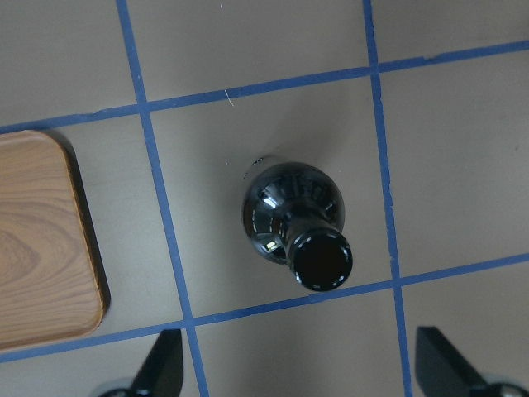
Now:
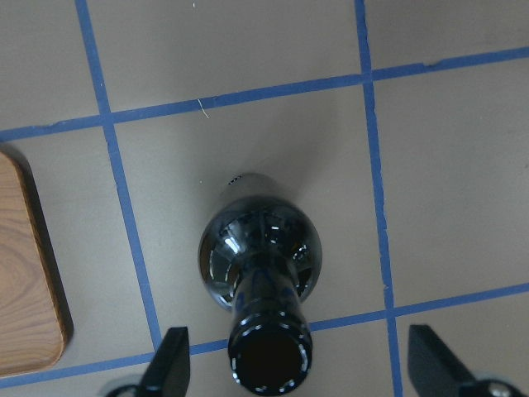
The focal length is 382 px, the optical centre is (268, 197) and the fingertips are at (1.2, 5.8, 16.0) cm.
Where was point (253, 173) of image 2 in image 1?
[273, 155]
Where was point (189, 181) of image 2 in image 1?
[216, 164]
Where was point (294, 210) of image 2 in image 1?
[321, 173]
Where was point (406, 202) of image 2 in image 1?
[409, 181]
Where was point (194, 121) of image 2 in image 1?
[221, 109]
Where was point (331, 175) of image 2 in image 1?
[342, 157]
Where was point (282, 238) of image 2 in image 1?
[313, 194]
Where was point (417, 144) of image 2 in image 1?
[419, 129]
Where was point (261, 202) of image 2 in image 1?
[292, 167]
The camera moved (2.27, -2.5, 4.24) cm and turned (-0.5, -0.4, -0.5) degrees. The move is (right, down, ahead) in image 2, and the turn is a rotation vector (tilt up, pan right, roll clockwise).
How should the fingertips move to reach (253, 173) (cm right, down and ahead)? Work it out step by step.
Same point in image 1: (273, 155)
Lens distortion: small
Without the rotation = (273, 155) rotated by (0.5, 0.4, 0.5) degrees = (276, 152)
Shift in x = 276 - 253 = 23 px
Pixels from centre = 276 - 268 = 8 px
Depth = (focal length * move right - pixels from centre * move ahead) / shift = (382 * 2.27 - 8 * 4.24) / 23 = (867.14 - 33.92) / 23 = 833.22 / 23 = 36.2 cm
Right of the camera = (x - centre x) * depth / focal length = (253 - 268) * 36.2 / 382 = -1.4 cm
Down from the camera = (y - centre y) * depth / focal length = (173 - 197) * 36.2 / 382 = -2.3 cm
From the fingertips = (right, down, depth) - fingertips = (-1.4, -2.3, 36.2) - (1.2, 5.8, 16.0) = (-2.6, -8.1, 20.2) cm
If I closed now, would that point be between the fingertips? no
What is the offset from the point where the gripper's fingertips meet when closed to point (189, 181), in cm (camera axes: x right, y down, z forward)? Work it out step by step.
Same point in image 1: (216, 164)
Lens distortion: small
Without the rotation = (216, 164) rotated by (0.5, 0.4, 0.5) degrees = (219, 160)
Shift in x = 219 - 189 = 30 px
Pixels from centre = 219 - 268 = -49 px
Depth = (focal length * move right - pixels from centre * move ahead) / shift = (382 * 2.27 - (-49) * 4.24) / 30 = (867.14 - (-207.76)) / 30 = 1074.9 / 30 = 35.8 cm
Right of the camera = (x - centre x) * depth / focal length = (189 - 268) * 35.8 / 382 = -7.4 cm
Down from the camera = (y - centre y) * depth / focal length = (181 - 197) * 35.8 / 382 = -1.5 cm
From the fingertips = (right, down, depth) - fingertips = (-7.4, -1.5, 35.8) - (1.2, 5.8, 16.0) = (-8.6, -7.3, 19.8) cm
If I closed now, would that point be between the fingertips? no
